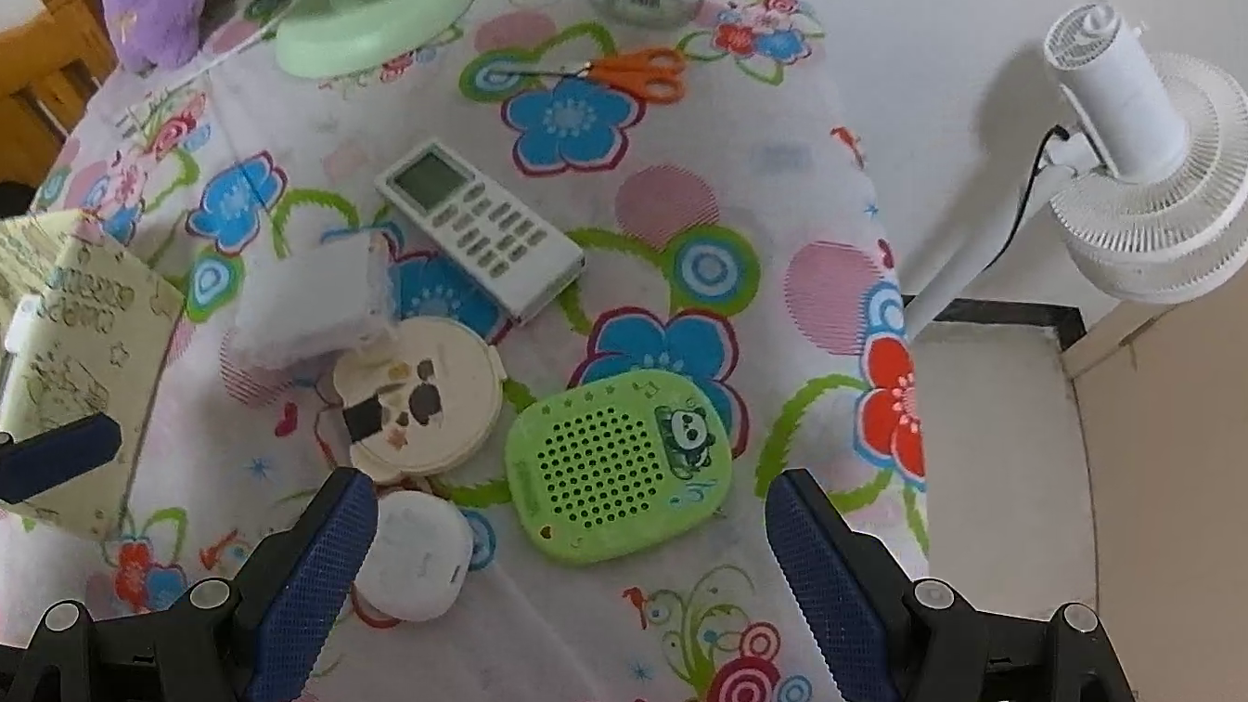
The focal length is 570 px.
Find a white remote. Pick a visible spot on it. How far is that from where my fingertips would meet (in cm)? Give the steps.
Where the fingertips would meet: pixel (574, 481), depth ~ 12.9 cm
White remote: pixel (473, 218), depth ~ 27.3 cm
Ahead = object depth - fingertip depth = 27.3 - 12.9 = 14.4 cm
Right of the fingertips ~ -4.8 cm
Down from the fingertips ~ -8.8 cm
Straight-line distance = sqrt(ahead**2 + right**2 + down**2) = sqrt(14.4**2 + (-4.8)**2 + (-8.8)**2) = 17.5 cm
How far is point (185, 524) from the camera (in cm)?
23.0
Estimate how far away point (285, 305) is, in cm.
24.2
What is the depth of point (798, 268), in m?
0.268
